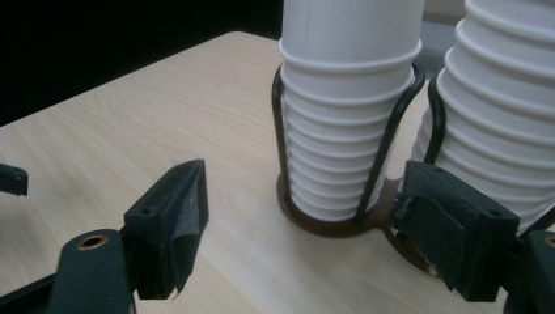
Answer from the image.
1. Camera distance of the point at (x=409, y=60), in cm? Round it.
Roughly 16 centimeters.
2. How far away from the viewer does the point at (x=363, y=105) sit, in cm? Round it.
Roughly 16 centimeters.
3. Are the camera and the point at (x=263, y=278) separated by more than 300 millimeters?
No.
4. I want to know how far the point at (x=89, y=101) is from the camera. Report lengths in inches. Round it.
Roughly 18 inches.
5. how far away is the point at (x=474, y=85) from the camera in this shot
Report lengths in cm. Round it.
Roughly 14 centimeters.
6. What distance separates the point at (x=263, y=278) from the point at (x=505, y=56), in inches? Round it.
Roughly 8 inches.
